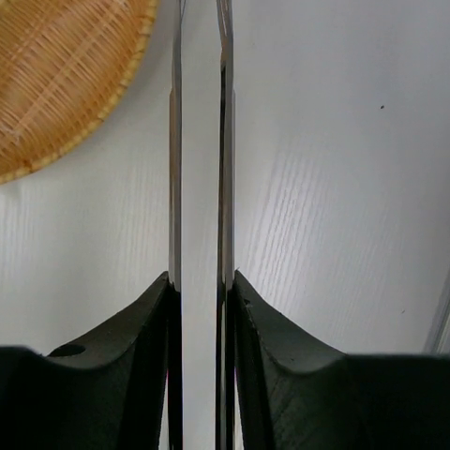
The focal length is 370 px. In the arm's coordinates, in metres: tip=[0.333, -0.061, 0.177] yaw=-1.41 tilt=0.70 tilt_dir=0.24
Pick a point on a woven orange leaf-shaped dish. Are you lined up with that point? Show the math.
Woven orange leaf-shaped dish: pixel (46, 67)
Spot straight below the gripper: (215, 220)
Offset right in the picture ≈ -0.129 m
Offset up in the picture ≈ 0.116 m
Picture right, in the arm's axes = (cos(yaw), sin(yaw)) = (cos(-1.41), sin(-1.41)) = (0.160, -0.987)
Picture up, in the arm's axes = (-sin(yaw), cos(yaw)) = (0.987, 0.160)
Move = offset right × picture right + offset up × picture up = -0.129 × (0.160, -0.987) + 0.116 × (0.987, 0.160) = (0.094, 0.146) m
Goal = tip + move = (0.333, -0.061) + (0.094, 0.146) = (0.427, 0.085) m
Distance to move = √(0.094² + 0.146²) = 0.174 m
Lined up (within 0.02 m)? 0.174 ≥ 0.02, so no
